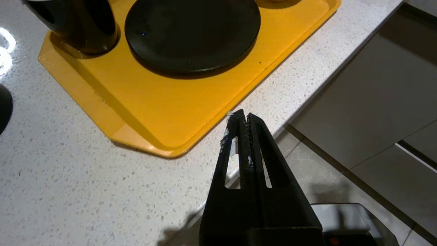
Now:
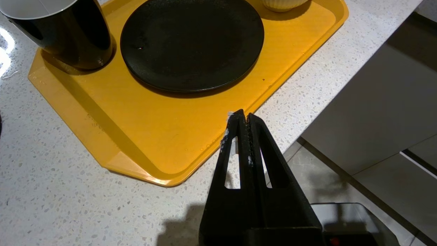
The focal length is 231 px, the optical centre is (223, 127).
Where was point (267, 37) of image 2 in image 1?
[263, 23]
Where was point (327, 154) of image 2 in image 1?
[325, 148]
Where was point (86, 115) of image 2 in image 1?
[93, 93]
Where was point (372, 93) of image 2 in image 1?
[367, 85]
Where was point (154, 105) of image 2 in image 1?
[157, 86]
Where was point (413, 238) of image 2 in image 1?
[410, 231]
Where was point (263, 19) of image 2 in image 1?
[260, 7]
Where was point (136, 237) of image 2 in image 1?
[140, 203]
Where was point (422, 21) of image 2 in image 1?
[412, 12]
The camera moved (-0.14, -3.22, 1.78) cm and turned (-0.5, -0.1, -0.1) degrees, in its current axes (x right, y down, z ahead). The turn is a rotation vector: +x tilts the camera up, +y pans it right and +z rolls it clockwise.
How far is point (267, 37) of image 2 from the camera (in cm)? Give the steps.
In image 1: (263, 23)
Lens distortion: small
Corrected for the turn = (263, 23) rotated by (0.5, 0.1, 0.1) degrees = (264, 21)
Disparity in y = 21 - 37 = -16 px
Pixels from centre = 21 - 127 = -106 px
Depth = (focal length * move down - pixels from centre * move ahead) / disparity = (231 * (-3.22) - (-106) * 1.78) / (-16) = (-743.82 - (-188.68)) / (-16) = -555.14 / (-16) = 34.7 cm
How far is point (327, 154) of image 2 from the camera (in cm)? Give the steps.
In image 1: (325, 148)
Lens distortion: small
Corrected for the turn = (325, 148) rotated by (0.5, 0.1, 0.1) degrees = (325, 146)
Disparity in y = 146 - 154 = -8 px, too small to triangulate
Estimated depth: about 105.4 cm
